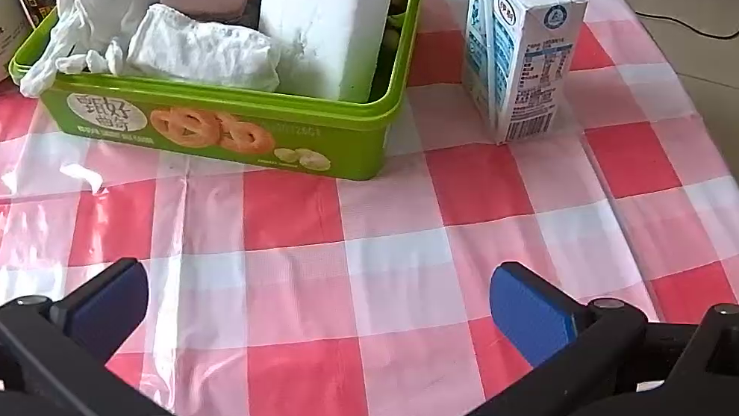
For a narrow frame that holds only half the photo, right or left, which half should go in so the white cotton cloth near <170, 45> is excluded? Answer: right
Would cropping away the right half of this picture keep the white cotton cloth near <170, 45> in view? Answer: yes
